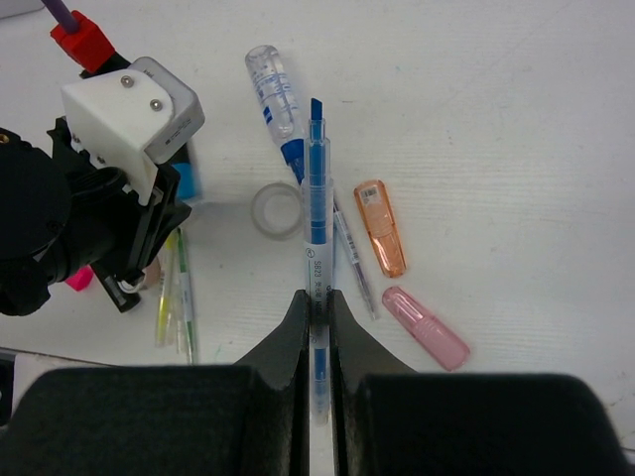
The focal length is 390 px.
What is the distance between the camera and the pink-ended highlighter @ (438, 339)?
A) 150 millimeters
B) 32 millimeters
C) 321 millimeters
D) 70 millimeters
C
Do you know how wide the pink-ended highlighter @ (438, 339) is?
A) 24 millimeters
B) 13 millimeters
A
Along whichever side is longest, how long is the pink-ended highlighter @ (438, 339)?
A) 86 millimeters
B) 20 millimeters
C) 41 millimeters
A
